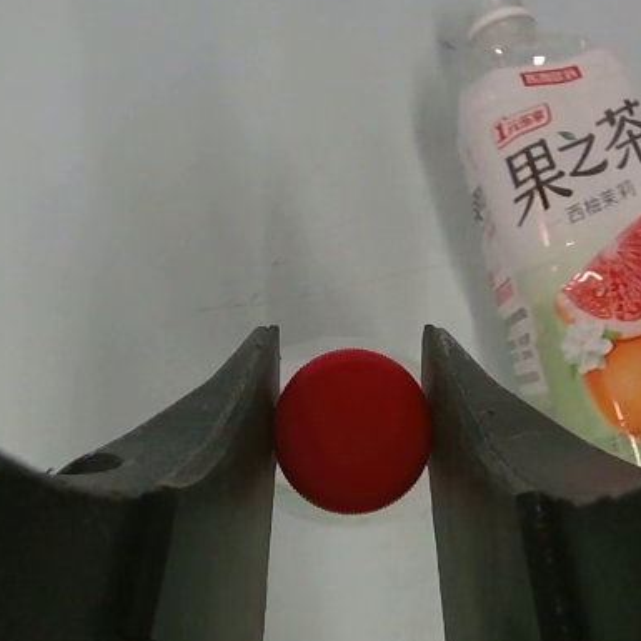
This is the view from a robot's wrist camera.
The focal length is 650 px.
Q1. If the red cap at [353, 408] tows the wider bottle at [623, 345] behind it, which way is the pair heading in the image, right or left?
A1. Left

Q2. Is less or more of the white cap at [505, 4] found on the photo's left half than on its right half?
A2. Less

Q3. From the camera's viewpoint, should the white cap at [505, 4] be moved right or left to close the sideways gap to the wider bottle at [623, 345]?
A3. Right

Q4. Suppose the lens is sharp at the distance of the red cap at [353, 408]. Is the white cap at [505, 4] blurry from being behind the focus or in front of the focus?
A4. Behind the focus

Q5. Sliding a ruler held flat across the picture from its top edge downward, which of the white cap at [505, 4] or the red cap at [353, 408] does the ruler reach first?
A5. The white cap

